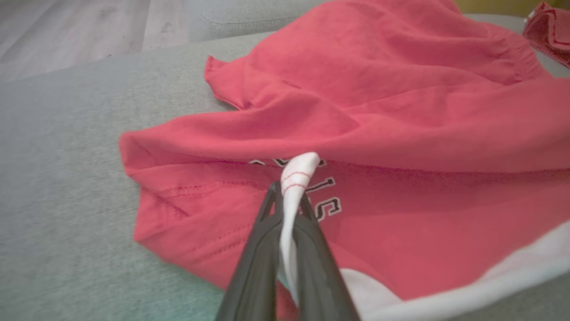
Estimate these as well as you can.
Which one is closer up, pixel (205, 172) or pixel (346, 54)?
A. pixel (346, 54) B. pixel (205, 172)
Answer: B
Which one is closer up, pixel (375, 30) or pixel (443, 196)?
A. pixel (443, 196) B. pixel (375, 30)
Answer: A
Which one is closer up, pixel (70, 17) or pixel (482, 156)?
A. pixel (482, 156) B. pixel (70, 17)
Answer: A
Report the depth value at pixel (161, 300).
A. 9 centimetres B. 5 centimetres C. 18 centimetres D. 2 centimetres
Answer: A
